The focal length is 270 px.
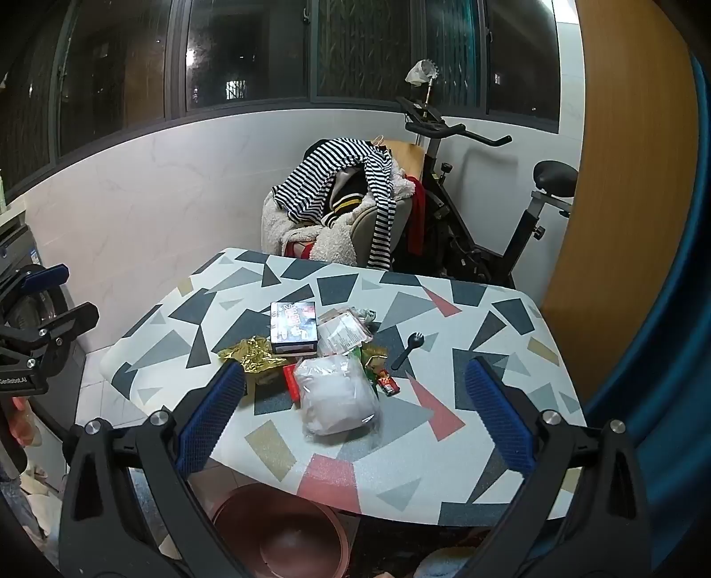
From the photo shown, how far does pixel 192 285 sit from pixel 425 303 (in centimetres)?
62.2

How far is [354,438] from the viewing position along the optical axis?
34.2 cm

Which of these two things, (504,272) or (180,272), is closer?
(504,272)

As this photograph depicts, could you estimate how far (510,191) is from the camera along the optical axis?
112.5cm

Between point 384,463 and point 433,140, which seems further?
point 433,140

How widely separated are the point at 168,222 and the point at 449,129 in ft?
4.106

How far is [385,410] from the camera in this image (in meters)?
0.383

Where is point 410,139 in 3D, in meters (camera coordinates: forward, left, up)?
(1.511, -0.341, 0.906)

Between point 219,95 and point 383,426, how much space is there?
1511 millimetres

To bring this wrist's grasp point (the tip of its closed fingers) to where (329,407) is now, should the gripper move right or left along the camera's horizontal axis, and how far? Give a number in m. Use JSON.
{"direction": "left", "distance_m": 0.035}

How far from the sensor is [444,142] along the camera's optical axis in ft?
4.531

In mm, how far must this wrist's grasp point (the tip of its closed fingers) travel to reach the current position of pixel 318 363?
248

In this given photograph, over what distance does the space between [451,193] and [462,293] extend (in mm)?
1017

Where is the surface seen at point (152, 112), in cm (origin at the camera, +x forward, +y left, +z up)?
(83.5, 98.1, 83.1)

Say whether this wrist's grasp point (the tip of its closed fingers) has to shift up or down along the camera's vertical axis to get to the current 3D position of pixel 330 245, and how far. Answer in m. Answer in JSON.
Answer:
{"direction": "up", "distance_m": 0.167}

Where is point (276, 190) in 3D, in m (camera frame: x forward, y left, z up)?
(1.099, 0.343, 0.405)

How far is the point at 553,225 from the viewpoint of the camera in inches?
38.51

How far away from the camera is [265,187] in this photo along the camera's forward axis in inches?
48.24

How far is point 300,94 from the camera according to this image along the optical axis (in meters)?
1.229

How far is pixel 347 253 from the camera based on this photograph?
34.67 inches

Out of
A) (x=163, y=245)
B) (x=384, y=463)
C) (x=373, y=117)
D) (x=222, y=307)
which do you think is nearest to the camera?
(x=384, y=463)

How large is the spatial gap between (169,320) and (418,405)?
57.2cm

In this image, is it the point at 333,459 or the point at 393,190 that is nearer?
the point at 333,459

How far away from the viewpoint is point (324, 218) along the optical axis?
3.381 ft

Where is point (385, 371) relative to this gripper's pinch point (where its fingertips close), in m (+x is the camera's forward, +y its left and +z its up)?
(0.308, -0.047, -0.107)

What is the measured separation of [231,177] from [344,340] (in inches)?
40.69

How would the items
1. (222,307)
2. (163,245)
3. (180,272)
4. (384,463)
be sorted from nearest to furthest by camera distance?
(384,463)
(222,307)
(163,245)
(180,272)
